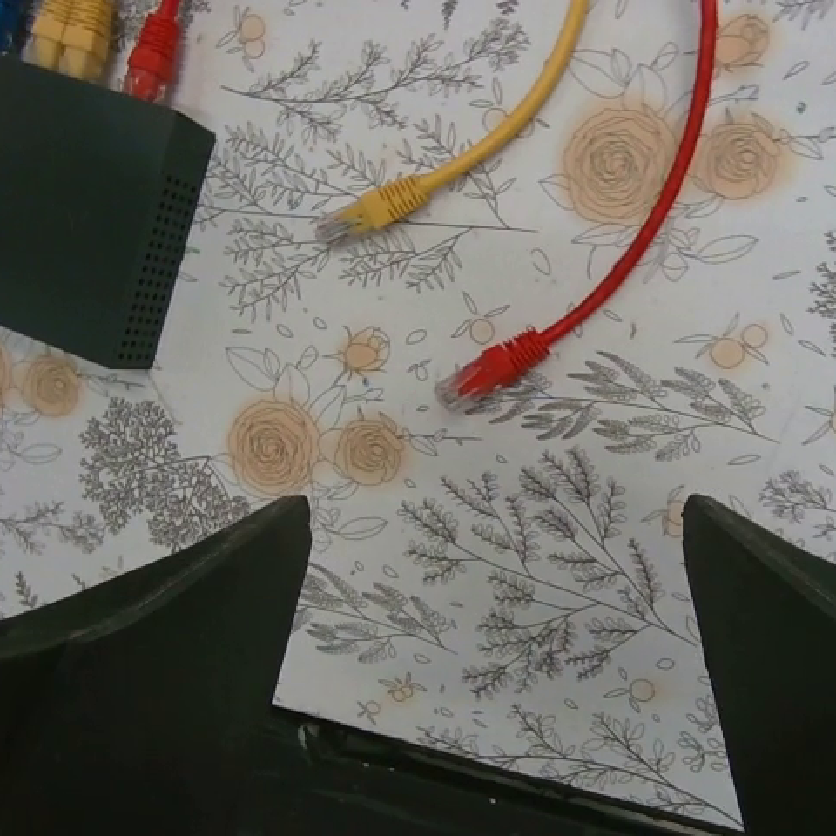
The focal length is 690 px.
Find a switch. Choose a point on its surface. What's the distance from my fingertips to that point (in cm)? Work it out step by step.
Where the fingertips would meet: pixel (494, 514), depth: about 14.9 cm
Switch: pixel (47, 192), depth: about 25.6 cm
Ahead = object depth - fingertip depth = 25.6 - 14.9 = 10.7 cm
Right of the fingertips: about -17.0 cm
Down from the fingertips: about -10.8 cm
Straight-line distance = sqrt(ahead^2 + right^2 + down^2) = sqrt(10.7^2 + (-17.0)^2 + (-10.8)^2) = 22.8 cm
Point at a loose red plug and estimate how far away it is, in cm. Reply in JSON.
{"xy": [492, 370], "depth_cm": 24.5}
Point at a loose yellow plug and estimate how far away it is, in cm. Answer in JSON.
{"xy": [371, 209], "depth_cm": 25.0}
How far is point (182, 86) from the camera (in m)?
0.270
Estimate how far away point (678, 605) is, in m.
0.253
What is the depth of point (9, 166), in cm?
25.8
